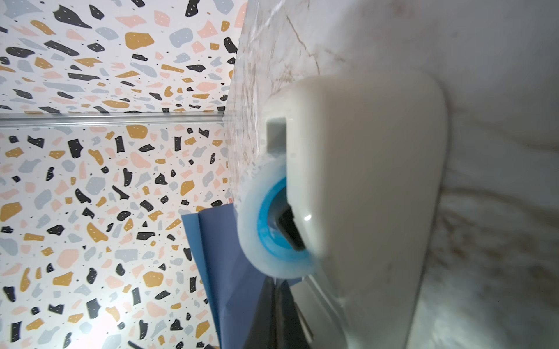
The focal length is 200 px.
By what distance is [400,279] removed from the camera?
72 mm

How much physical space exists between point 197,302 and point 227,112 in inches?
26.08

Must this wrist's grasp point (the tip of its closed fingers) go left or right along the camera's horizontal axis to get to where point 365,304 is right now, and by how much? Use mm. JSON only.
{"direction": "right", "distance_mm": 33}

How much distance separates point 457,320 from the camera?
66mm

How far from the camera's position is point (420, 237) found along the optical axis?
69 millimetres

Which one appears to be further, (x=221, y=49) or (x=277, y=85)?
(x=221, y=49)

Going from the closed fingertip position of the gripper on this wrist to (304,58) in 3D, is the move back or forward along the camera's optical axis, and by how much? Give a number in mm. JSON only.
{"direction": "forward", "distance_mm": 51}

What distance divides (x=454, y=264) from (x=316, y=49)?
0.416 ft

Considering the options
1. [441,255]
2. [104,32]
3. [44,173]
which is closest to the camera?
[441,255]

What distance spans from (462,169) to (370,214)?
31 mm

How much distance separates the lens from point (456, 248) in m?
0.06

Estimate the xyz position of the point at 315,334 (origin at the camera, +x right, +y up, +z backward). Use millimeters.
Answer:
(18, -67, -86)

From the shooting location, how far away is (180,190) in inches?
29.30

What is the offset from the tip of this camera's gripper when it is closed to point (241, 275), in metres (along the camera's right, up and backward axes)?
(-0.022, -0.016, -0.042)

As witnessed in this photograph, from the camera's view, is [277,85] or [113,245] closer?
[277,85]

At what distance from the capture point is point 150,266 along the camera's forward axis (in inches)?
27.66

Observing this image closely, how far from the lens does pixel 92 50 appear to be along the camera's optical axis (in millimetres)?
393

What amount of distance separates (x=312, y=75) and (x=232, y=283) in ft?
0.48

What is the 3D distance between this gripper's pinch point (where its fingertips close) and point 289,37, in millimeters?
173

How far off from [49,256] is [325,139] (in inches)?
38.04

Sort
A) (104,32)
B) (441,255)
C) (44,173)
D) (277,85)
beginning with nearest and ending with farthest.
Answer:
(441,255), (277,85), (104,32), (44,173)

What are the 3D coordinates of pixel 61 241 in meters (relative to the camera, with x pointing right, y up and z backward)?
(-0.693, -0.210, -0.635)

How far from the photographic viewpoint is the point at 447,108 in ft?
0.20

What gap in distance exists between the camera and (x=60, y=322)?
0.62 metres

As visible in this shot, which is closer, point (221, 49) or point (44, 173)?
point (221, 49)

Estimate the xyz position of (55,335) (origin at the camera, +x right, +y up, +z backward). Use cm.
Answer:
(-69.5, -48.3, -61.8)

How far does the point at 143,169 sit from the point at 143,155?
0.05 metres
